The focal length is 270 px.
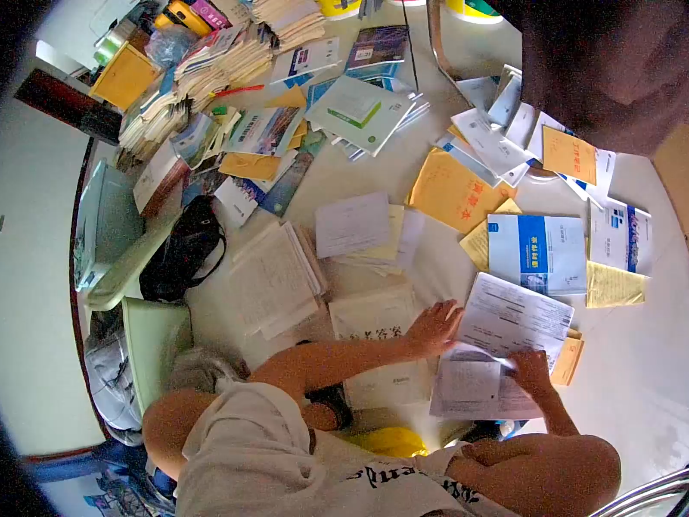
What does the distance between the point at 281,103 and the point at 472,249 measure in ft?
2.659

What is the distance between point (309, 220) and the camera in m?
0.720

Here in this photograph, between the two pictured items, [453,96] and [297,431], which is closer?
[297,431]

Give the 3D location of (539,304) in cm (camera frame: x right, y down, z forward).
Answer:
(48.0, 11.8, 52.0)

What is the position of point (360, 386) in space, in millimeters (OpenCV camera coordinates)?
(36, 329, 625)

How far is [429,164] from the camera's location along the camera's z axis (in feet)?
2.131

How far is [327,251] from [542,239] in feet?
1.859

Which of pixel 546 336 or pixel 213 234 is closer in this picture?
pixel 546 336

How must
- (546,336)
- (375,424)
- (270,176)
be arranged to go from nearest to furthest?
(546,336), (375,424), (270,176)

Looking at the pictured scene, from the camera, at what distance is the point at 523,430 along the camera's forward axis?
1.455 ft

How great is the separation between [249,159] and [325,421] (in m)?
0.848

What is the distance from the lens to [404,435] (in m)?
0.564

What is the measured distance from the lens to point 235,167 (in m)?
0.842

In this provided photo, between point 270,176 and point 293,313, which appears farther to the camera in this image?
point 270,176

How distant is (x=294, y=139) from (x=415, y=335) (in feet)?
2.251

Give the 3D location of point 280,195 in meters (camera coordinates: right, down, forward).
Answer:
(-0.196, -0.189, 0.774)

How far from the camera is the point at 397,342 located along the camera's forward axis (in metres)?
0.614

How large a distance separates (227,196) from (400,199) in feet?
1.908

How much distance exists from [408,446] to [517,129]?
900 millimetres

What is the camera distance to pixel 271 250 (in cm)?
69.2

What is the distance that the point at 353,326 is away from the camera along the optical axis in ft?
2.114

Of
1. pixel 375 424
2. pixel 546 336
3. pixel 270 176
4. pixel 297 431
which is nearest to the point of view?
pixel 297 431

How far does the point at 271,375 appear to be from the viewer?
667 millimetres
